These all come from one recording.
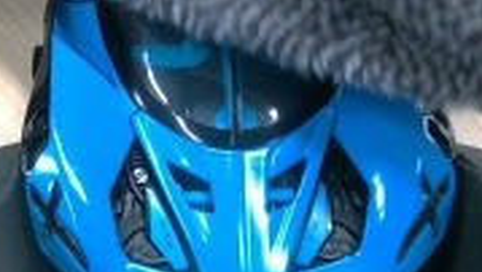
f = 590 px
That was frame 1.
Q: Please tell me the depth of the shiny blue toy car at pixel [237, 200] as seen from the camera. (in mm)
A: Looks like 77 millimetres.
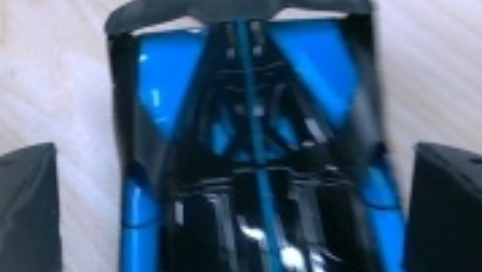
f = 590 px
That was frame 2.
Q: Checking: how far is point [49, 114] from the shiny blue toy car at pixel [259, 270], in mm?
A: Straight line: 91 millimetres.
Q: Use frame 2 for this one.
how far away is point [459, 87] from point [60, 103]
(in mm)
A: That's roughly 118 millimetres.
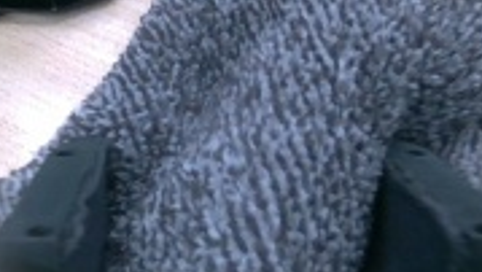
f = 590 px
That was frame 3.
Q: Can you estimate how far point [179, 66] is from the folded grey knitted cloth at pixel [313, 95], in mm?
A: Around 24 millimetres, point to point.
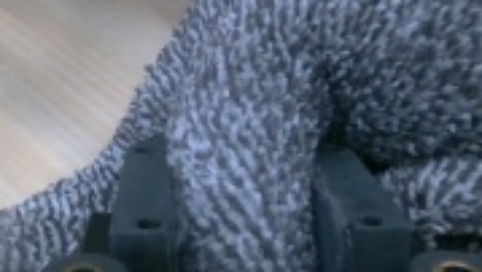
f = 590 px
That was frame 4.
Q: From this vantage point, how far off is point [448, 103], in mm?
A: It's roughly 84 millimetres from the lens.
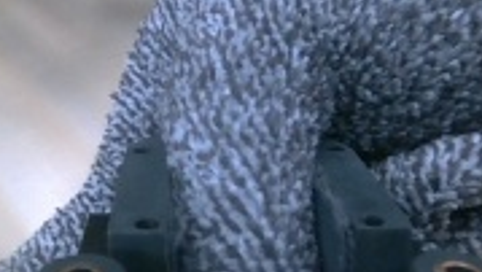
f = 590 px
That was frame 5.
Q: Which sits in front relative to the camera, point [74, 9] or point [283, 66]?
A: Point [283, 66], by the look of it.
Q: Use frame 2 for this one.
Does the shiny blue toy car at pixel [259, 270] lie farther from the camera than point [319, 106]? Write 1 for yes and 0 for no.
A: 0
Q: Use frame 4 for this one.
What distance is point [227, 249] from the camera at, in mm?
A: It's about 77 millimetres away.
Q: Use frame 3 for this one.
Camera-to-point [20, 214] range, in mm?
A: Somewhere near 71 millimetres.
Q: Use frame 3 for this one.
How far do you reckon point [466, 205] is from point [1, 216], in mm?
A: 65 millimetres or so.
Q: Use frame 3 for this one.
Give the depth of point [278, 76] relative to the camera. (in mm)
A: Close to 85 millimetres.
